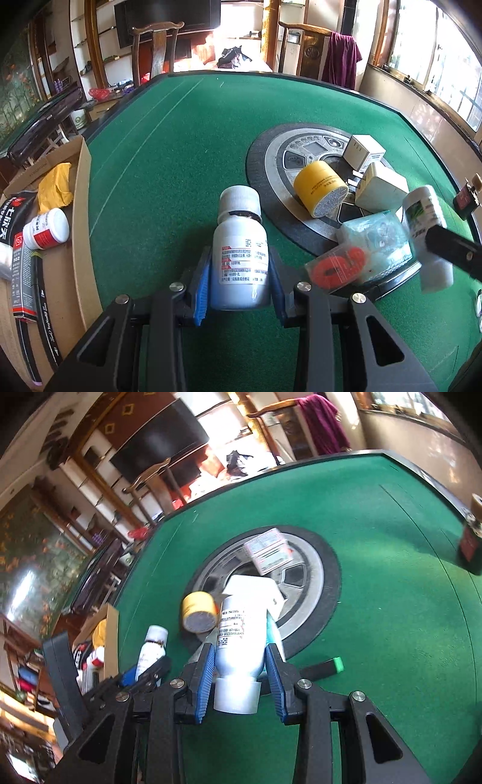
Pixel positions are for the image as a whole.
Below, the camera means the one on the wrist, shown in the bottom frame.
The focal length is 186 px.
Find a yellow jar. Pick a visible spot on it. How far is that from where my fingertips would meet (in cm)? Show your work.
Where the fingertips would meet: at (239, 650), depth ~ 12.9 cm
Yellow jar: at (198, 611), depth ~ 21.3 cm
Ahead = object depth - fingertip depth = 21.3 - 12.9 = 8.4 cm
Right of the fingertips ~ -4.6 cm
Down from the fingertips ~ -2.3 cm
Total distance = sqrt(ahead**2 + right**2 + down**2) = sqrt(8.4**2 + (-4.6)**2 + (-2.3)**2) = 9.8 cm
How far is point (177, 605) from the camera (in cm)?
29.8
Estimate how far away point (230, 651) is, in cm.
10.9
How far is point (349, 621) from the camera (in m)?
0.156
